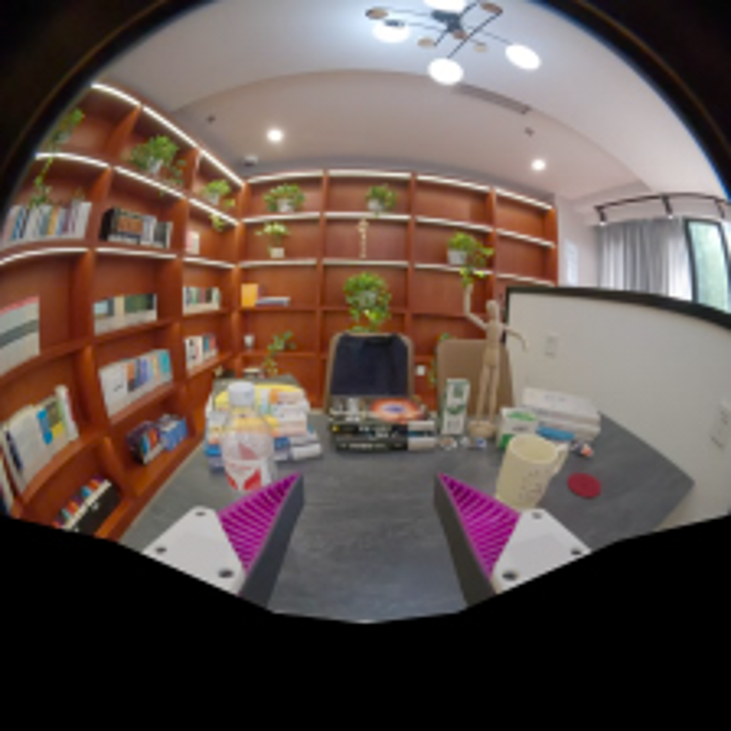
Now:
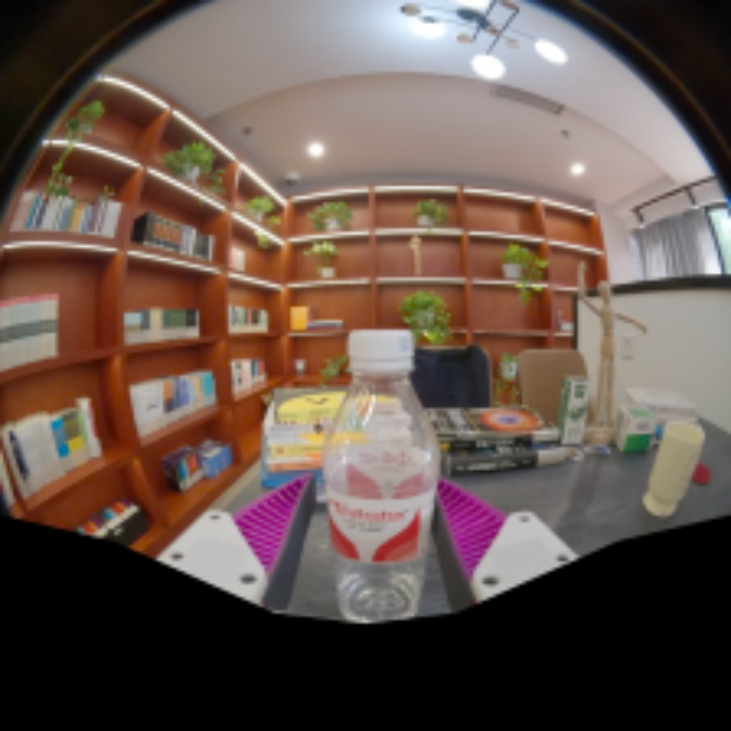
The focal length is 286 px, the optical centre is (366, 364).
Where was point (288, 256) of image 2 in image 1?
[241, 235]
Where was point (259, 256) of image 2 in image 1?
[213, 236]
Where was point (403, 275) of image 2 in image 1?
[348, 257]
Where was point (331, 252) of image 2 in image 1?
[282, 233]
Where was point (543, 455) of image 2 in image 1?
[413, 442]
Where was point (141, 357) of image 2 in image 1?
[108, 343]
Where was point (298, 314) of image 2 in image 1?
[248, 291]
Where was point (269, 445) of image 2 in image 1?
[208, 425]
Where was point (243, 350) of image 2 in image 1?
[196, 328]
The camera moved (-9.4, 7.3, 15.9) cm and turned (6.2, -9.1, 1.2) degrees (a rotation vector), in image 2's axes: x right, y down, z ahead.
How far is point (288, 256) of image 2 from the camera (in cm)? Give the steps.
Same point in image 1: (241, 235)
Lens distortion: too large to triangulate
Depth by eye ~ 246.6 cm
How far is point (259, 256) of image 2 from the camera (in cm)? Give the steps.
Same point in image 1: (213, 236)
Lens distortion: too large to triangulate
Depth by eye ~ 246.0 cm
